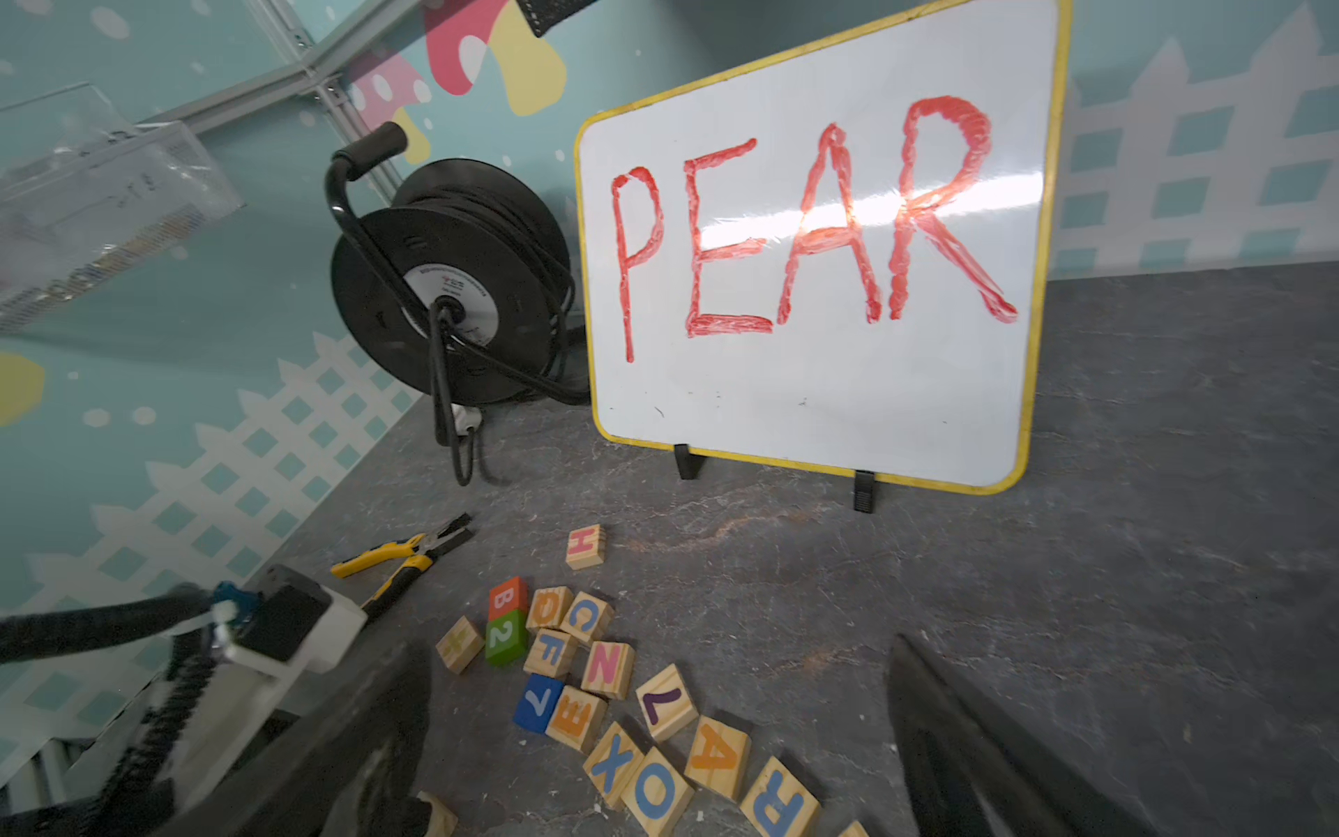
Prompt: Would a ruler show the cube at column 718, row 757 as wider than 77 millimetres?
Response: No.

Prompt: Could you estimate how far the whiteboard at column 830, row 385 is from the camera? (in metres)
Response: 0.349 metres.

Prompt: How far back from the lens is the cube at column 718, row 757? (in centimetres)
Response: 26.7 centimetres.

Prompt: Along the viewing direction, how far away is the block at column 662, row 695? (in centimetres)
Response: 30.1 centimetres.

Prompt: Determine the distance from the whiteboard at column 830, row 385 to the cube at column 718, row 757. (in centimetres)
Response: 23.7 centimetres.

